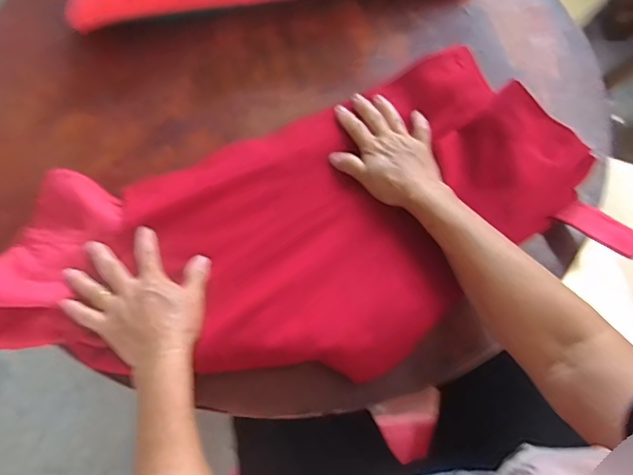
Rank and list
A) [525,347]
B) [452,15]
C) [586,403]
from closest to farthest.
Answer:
[586,403] → [525,347] → [452,15]

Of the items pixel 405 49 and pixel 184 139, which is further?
pixel 405 49

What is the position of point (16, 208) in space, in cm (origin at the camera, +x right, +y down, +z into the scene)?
(-34.4, -3.3, 53.8)

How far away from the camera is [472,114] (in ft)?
1.879

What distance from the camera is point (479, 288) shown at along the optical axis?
1.505ft

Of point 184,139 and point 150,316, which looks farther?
point 184,139

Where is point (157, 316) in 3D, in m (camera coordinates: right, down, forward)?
(-0.148, 0.073, 0.442)

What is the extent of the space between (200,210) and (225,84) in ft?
0.617

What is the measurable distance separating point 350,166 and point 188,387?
0.968 ft

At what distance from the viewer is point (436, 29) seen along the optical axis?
0.674 m

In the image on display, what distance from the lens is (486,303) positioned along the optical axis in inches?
17.78

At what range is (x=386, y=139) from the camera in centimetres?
55.8

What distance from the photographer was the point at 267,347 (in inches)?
18.23

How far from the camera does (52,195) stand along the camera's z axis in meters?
0.523

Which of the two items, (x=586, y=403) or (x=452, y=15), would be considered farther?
(x=452, y=15)

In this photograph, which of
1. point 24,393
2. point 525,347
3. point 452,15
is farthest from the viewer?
point 24,393

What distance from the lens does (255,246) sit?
0.520m

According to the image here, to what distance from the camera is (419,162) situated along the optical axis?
54.2 centimetres

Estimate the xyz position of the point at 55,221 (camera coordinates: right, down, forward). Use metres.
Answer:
(-0.285, -0.018, 0.515)

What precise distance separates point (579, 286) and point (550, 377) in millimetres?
466

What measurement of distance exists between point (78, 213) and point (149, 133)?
0.133 m

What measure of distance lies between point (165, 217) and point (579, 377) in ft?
1.382

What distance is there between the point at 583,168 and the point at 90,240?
21.49 inches
